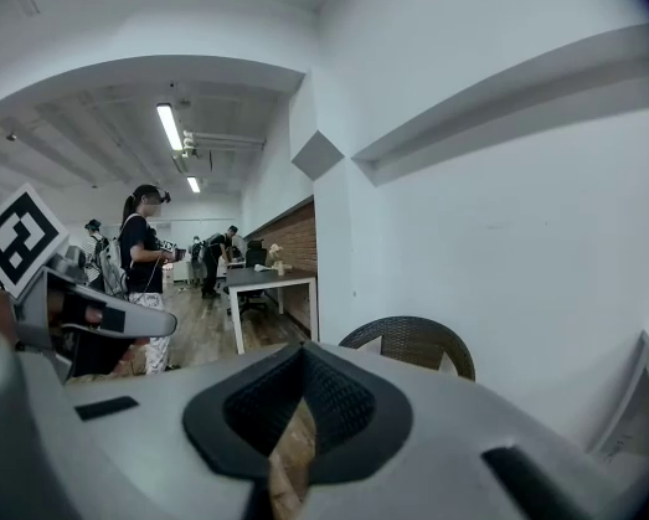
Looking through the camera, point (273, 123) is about 2.22 m away.
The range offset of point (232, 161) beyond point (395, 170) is 2.77 m.
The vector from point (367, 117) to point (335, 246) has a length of 0.70 m.
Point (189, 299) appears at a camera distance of 3.39 m.
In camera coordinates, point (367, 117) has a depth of 0.76 m.
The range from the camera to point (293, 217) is 2.19 m.
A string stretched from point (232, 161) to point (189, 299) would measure 3.27 m.
